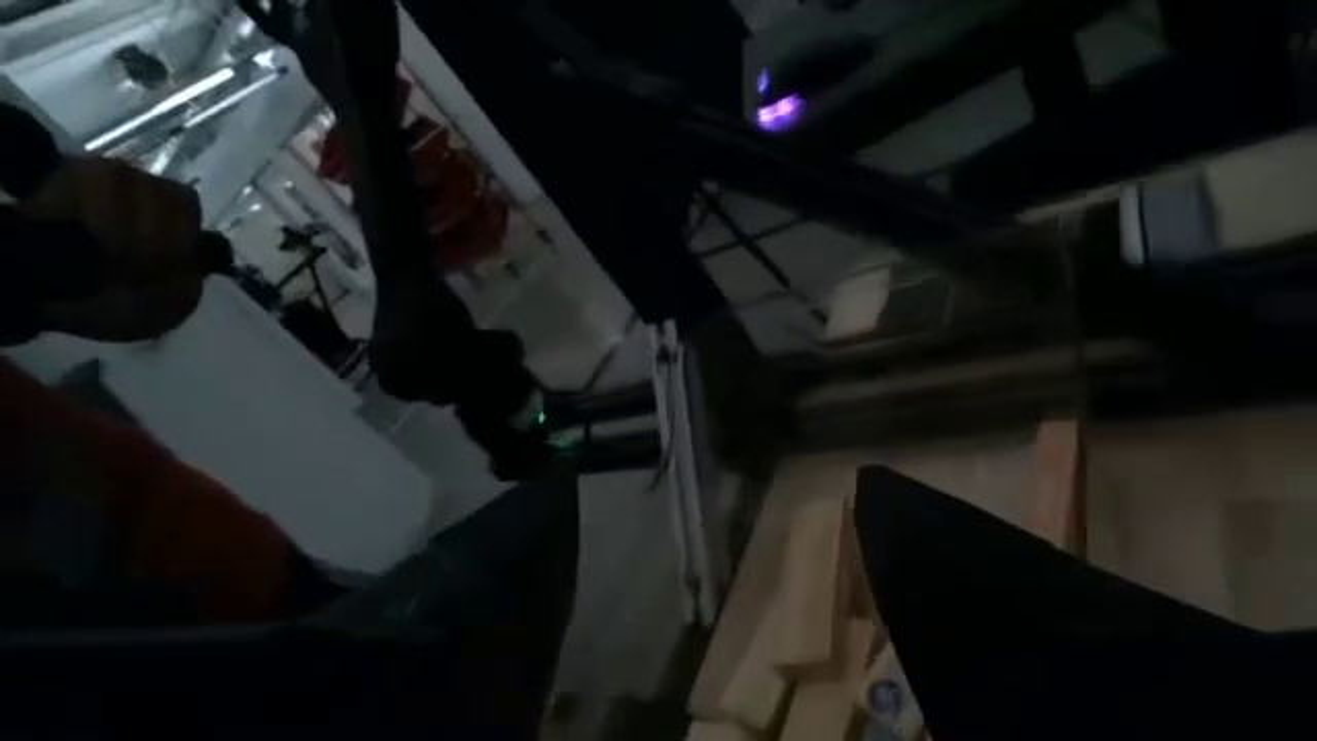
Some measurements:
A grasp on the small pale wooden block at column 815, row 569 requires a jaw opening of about 2.7 centimetres.
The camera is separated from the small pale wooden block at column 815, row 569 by 27.5 centimetres.
